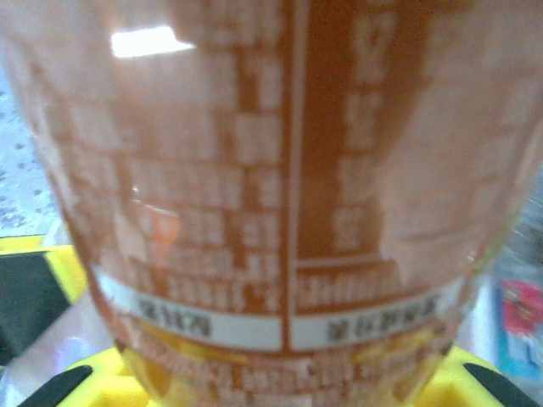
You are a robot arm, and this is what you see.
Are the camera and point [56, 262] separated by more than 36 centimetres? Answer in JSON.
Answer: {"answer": false}
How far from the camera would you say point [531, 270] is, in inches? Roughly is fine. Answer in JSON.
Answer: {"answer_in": 15}
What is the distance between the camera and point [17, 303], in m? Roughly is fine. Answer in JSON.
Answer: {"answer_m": 0.18}
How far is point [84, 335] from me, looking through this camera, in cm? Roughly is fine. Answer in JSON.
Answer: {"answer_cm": 23}
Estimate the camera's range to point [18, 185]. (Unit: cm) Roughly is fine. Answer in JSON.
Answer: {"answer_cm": 57}
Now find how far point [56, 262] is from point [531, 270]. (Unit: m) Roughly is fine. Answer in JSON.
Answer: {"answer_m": 0.46}
